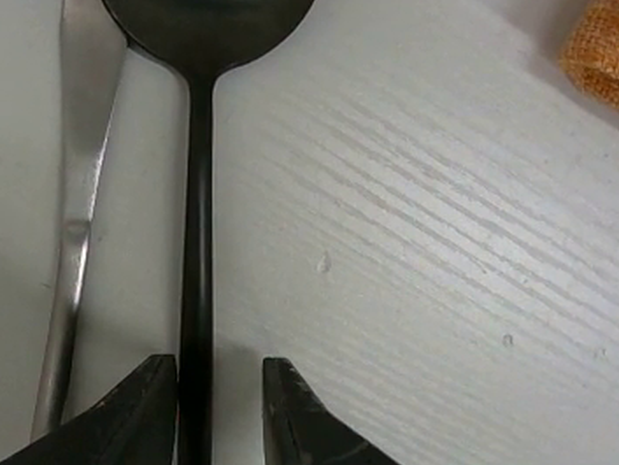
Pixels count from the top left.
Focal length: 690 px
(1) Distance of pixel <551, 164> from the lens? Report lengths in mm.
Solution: 166
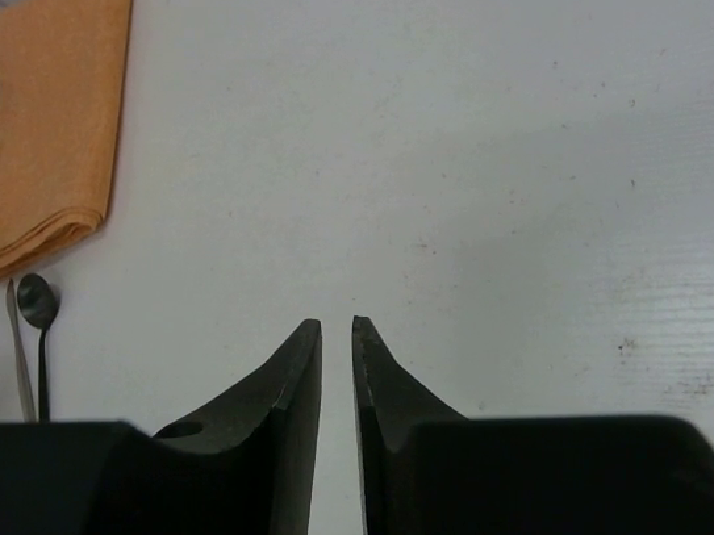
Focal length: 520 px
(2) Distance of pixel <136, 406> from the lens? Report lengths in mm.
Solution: 388
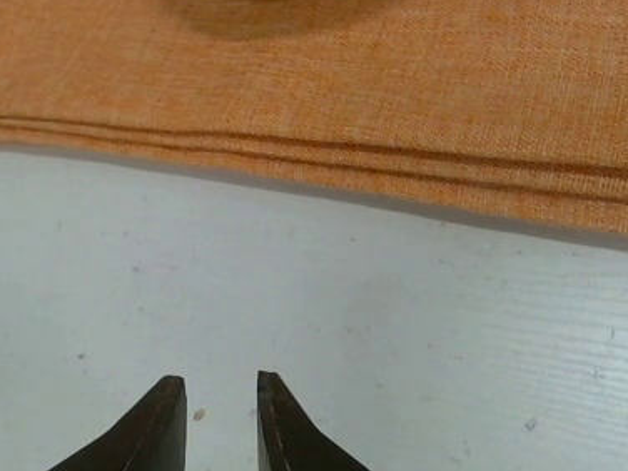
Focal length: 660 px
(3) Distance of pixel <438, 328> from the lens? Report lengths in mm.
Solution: 253
